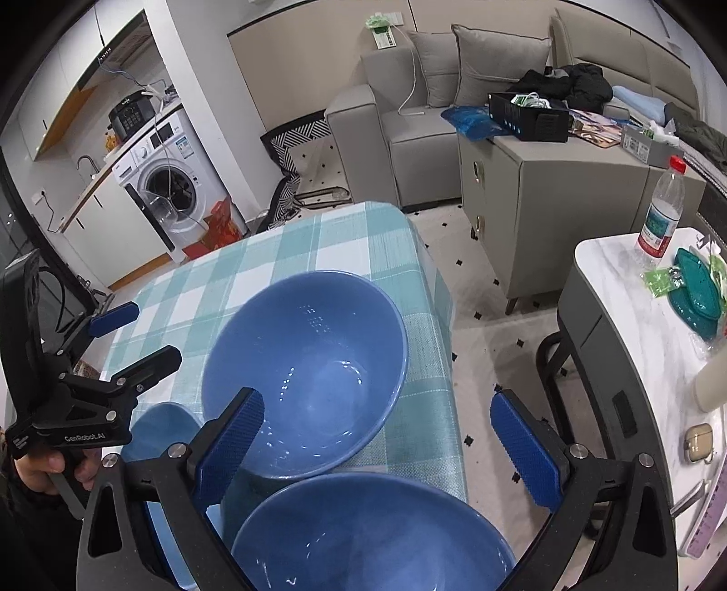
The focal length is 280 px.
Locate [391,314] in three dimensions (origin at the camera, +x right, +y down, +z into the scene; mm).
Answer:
(10, 1, 193)

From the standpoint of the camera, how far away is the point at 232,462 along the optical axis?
78 millimetres

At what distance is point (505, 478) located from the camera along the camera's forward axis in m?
0.51

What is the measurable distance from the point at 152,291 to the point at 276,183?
1.28m

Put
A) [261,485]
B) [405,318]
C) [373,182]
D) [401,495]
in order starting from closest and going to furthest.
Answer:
[401,495], [261,485], [405,318], [373,182]

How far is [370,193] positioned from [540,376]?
0.91m

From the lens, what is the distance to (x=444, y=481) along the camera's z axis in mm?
187

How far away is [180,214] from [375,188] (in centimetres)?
109.0

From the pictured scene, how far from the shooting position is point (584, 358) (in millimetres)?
407

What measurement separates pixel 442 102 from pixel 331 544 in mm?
1565

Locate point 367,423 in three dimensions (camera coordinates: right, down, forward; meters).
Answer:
(-0.007, 0.082, 0.198)

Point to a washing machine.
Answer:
(173, 182)

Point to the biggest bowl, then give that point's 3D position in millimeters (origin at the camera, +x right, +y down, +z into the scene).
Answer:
(305,373), at (-68, 56, 252)

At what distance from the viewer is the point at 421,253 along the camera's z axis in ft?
1.18

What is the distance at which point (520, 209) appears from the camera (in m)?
0.45

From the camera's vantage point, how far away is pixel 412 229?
1.256 ft

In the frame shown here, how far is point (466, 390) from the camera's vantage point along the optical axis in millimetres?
660

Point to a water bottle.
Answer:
(661, 209)

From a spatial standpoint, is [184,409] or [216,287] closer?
[184,409]

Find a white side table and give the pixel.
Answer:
(636,291)

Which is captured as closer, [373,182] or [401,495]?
[401,495]
